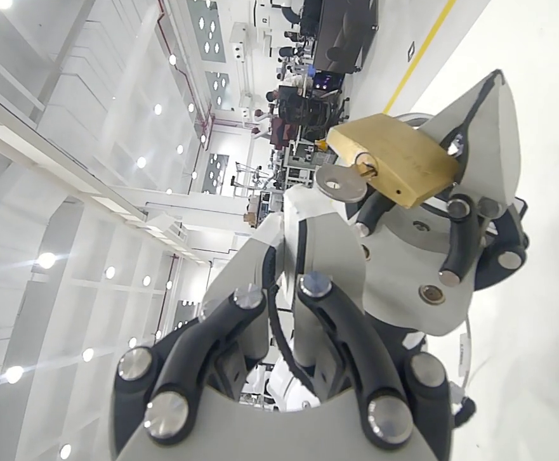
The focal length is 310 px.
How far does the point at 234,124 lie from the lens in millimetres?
6411

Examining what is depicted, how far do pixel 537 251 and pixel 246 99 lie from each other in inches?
265.03

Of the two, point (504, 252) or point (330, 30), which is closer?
point (504, 252)

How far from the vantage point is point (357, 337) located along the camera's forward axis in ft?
0.255

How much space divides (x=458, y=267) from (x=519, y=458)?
11.28 inches

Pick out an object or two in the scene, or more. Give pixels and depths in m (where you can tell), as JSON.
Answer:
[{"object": "brass rectangular padlock", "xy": [405, 159], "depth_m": 0.131}, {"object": "small silver key", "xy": [338, 182]}]

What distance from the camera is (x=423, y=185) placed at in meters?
0.123

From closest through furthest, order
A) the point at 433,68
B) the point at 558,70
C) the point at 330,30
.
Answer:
1. the point at 558,70
2. the point at 433,68
3. the point at 330,30

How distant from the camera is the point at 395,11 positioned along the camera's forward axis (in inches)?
109.00

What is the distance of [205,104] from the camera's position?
20.722 feet

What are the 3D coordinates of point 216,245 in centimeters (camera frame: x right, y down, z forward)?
(-132.5, 28.2, 652.4)

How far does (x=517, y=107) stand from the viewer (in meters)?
0.321

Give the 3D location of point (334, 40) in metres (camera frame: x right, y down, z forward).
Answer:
(0.661, -2.259, 3.425)

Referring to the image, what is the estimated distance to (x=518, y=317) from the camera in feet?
1.002

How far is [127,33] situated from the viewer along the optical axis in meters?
3.646

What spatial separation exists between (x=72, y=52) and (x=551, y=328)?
417.9cm

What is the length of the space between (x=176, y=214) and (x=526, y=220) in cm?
506.5

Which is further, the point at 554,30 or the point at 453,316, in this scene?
the point at 554,30
